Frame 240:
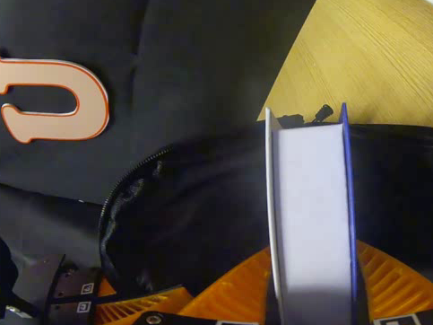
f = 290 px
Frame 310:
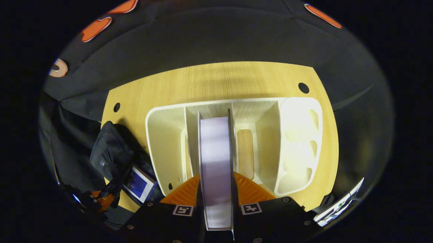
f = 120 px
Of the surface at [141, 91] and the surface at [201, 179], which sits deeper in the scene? The surface at [141, 91].
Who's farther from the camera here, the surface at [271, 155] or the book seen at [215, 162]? The surface at [271, 155].
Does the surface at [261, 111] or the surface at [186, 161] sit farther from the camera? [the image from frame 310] The surface at [186, 161].
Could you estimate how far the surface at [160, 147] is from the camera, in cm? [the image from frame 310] 24.8 cm.
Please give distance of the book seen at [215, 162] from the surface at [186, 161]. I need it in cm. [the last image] 27.0 cm.
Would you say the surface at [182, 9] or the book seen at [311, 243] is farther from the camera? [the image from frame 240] The surface at [182, 9].
